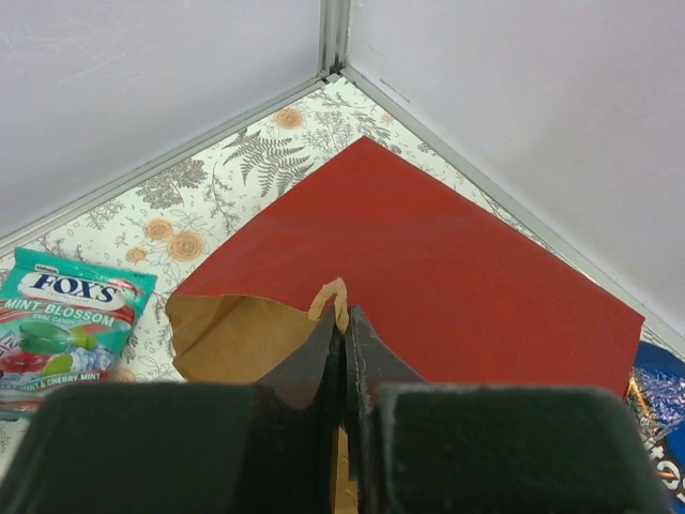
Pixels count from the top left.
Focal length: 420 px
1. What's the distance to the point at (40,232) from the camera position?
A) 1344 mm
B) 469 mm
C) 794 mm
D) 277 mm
B) 469 mm
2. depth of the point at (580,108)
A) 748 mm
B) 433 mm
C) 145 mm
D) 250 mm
B) 433 mm
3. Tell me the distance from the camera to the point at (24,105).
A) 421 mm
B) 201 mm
A) 421 mm
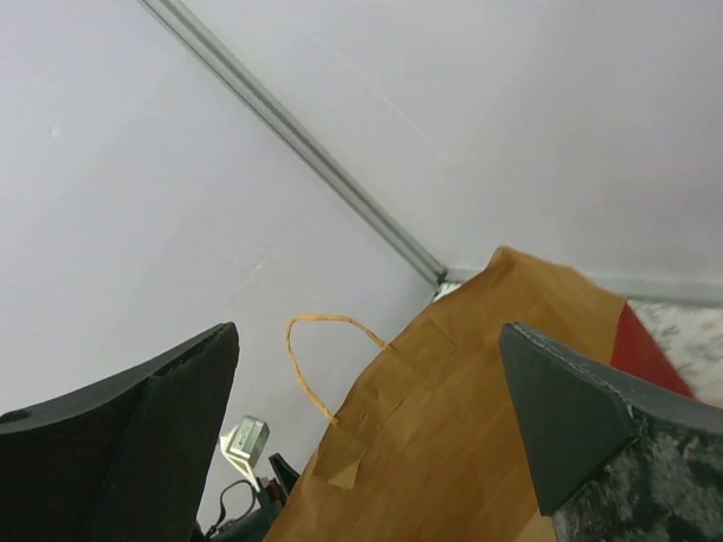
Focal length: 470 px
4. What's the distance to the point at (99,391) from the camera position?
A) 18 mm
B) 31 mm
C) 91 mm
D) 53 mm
C) 91 mm
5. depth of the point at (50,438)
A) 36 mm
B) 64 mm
B) 64 mm
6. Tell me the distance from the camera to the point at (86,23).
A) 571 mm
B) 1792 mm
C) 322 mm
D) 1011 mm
A) 571 mm
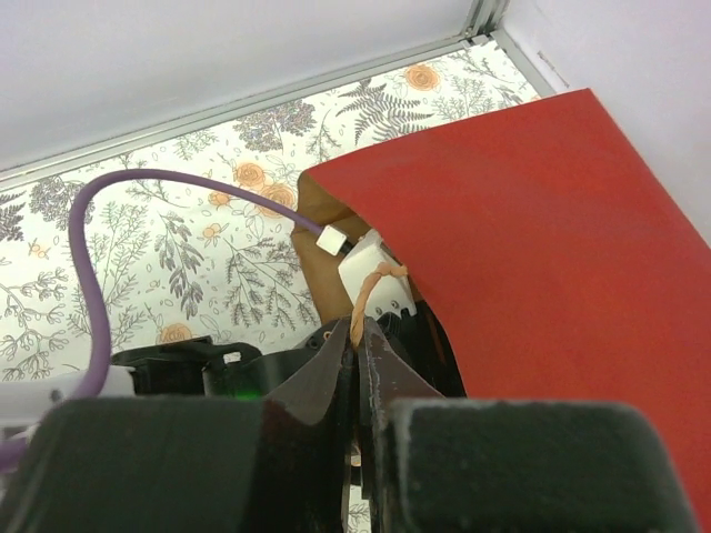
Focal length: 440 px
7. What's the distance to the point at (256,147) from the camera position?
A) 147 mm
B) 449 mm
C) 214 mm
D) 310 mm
B) 449 mm
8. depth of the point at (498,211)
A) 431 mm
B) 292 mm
B) 292 mm
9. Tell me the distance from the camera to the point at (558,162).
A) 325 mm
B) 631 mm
A) 325 mm
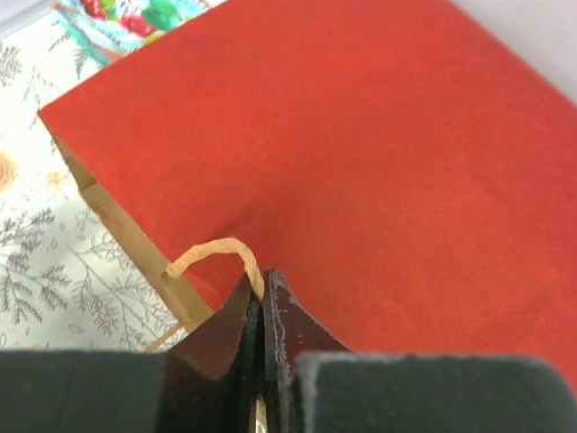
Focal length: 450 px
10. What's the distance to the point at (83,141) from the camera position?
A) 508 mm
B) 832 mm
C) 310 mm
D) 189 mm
D) 189 mm
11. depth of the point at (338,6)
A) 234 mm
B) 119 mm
A) 234 mm
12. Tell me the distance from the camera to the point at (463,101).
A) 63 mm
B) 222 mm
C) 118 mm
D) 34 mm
B) 222 mm
